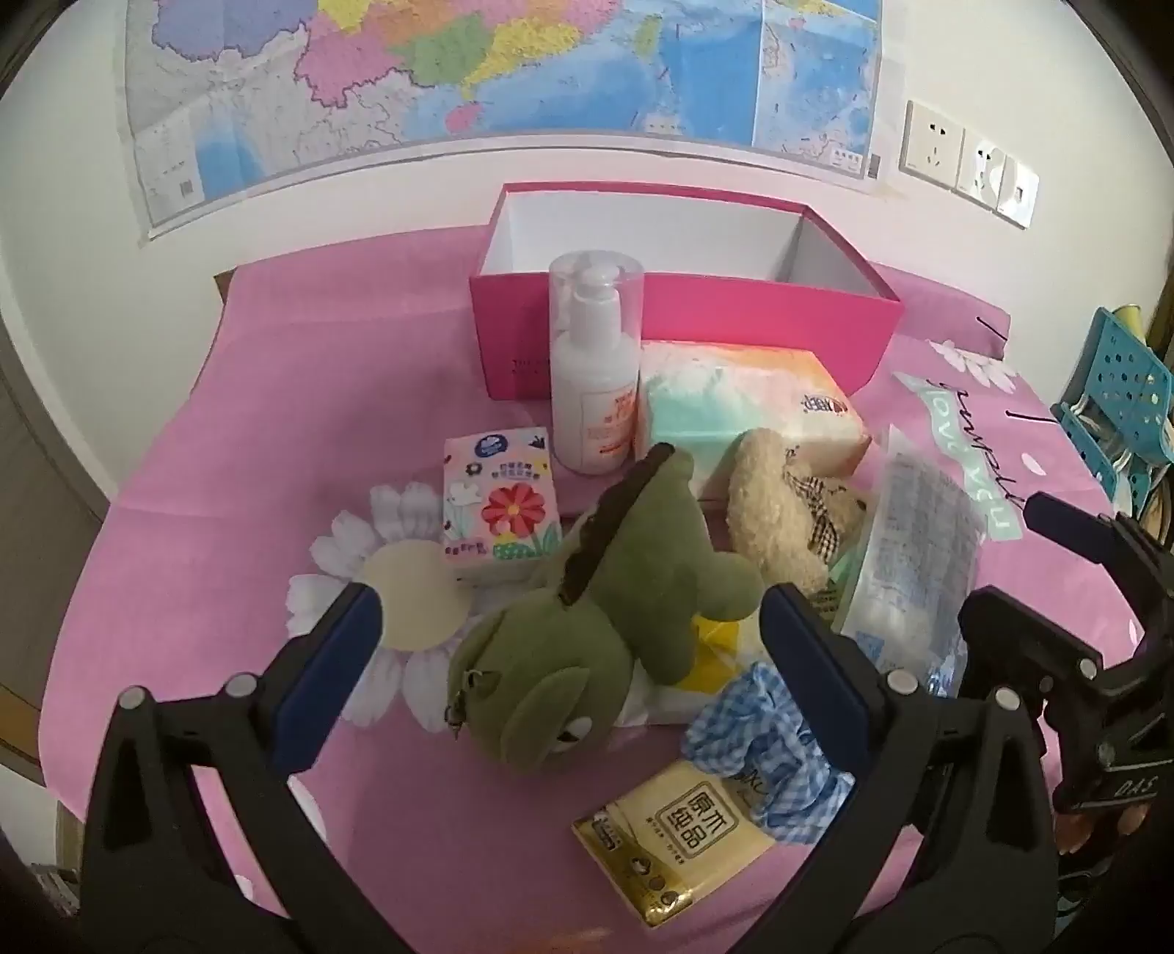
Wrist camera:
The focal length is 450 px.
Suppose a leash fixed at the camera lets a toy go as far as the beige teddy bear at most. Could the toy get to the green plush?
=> yes
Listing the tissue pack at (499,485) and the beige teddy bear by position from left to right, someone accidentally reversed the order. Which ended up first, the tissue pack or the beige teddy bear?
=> the beige teddy bear
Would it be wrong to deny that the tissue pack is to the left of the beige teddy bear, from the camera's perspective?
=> yes
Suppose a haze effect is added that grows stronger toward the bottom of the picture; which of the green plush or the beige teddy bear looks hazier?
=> the green plush
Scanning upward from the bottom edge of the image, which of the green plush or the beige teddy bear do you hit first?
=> the green plush
